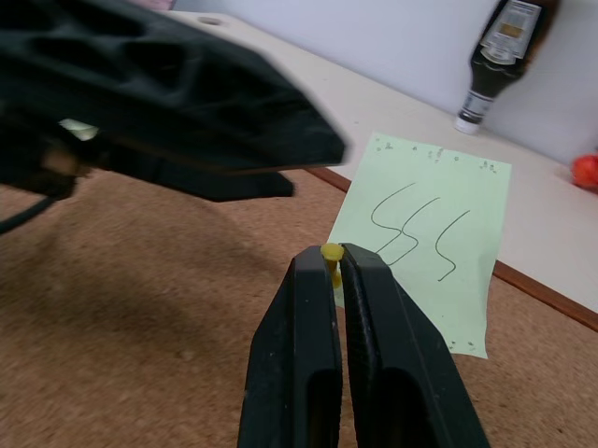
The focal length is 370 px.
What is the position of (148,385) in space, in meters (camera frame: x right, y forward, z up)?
(-0.054, 0.135, -0.059)

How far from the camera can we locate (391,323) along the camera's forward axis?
6.6 cm

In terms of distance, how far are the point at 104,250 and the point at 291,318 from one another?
149 mm

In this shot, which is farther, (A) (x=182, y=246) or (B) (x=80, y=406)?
(A) (x=182, y=246)

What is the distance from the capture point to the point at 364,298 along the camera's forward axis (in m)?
0.07

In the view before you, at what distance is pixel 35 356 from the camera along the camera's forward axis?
13.4 centimetres

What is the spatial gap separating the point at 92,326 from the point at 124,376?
0.03 m

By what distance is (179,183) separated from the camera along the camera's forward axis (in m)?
0.16

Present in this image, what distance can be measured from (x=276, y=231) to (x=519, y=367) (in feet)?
0.49

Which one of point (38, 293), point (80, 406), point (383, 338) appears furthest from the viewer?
point (38, 293)

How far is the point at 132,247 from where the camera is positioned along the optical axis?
0.620ft

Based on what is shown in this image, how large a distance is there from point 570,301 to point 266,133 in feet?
0.85

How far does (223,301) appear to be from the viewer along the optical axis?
17.4 centimetres

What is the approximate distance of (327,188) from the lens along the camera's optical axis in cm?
28.4

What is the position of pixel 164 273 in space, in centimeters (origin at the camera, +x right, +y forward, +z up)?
(-6.4, 18.0, -2.4)

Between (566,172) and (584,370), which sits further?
(566,172)

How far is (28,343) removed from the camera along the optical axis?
137 mm

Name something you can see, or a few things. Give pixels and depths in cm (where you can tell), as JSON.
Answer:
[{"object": "yellow pushpin", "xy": [331, 252], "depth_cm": 9.1}, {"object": "green note", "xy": [424, 239]}]
